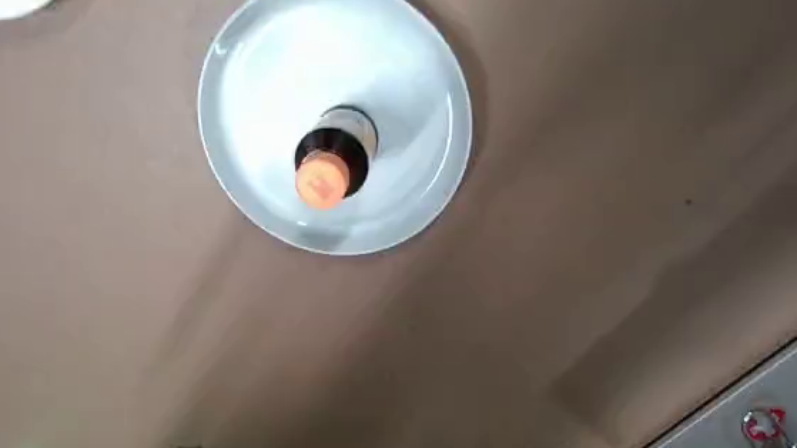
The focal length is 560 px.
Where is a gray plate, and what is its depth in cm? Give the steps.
Location: (398, 86)
Edge pixels: (233, 14), (436, 217)
Span in pixels = √((436 - 233)² + (217 - 14)²) = 287 px
True span ≈ 18.5 cm
Distance from the camera = focal length · true span / span in pixels = 560 · 18.5 / 287 = 36.1 cm
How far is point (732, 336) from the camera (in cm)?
45.0
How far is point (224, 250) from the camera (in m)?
0.44
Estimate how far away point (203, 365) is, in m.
0.50
